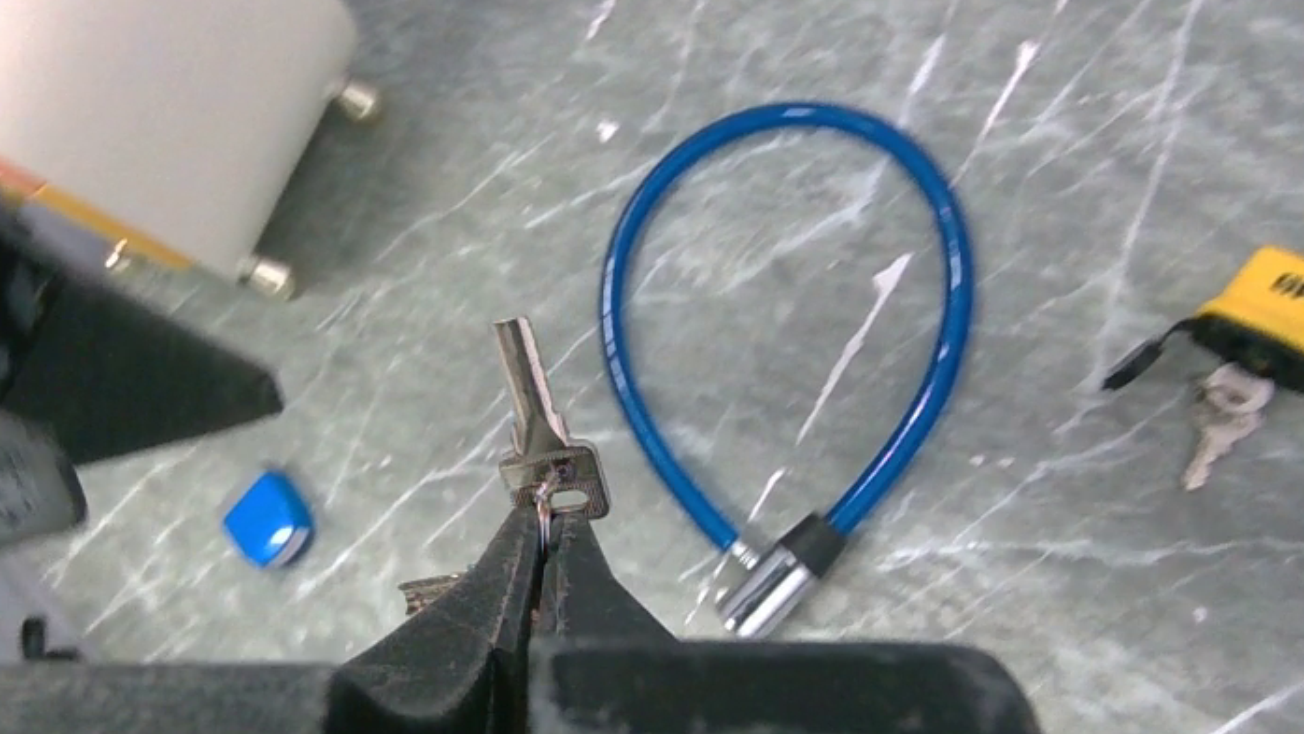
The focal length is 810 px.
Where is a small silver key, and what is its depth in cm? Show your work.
Location: (1232, 395)
Edge pixels: (1197, 488), (1244, 372)
Span in pixels = sqrt((1244 - 1197)^2 + (488 - 372)^2) = 125 px
True span ≈ 4.6 cm
Depth = focal length * true span / span in pixels = 810 * 4.6 / 125 = 29.8 cm
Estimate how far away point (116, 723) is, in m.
0.032
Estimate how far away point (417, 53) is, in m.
0.523
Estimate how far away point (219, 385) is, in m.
0.206
